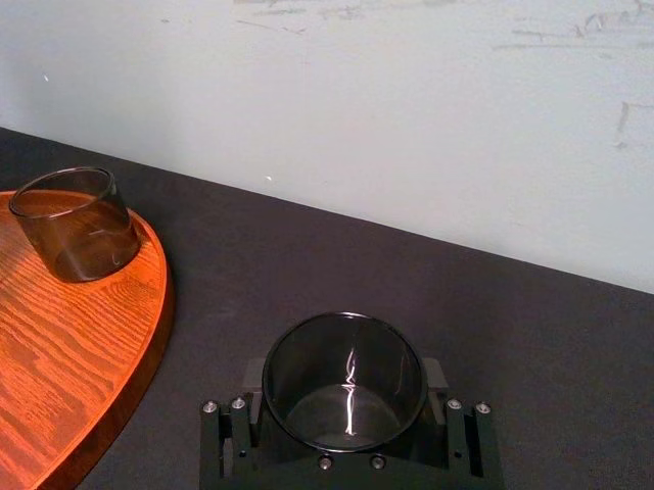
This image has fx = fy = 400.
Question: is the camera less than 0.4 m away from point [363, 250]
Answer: yep

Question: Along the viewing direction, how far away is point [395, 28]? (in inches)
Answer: 10.5 in

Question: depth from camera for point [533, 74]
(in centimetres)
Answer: 24.8 cm

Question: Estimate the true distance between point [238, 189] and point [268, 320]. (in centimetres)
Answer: 18.7 cm

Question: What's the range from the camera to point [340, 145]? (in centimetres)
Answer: 33.8 cm

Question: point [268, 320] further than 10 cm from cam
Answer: yep

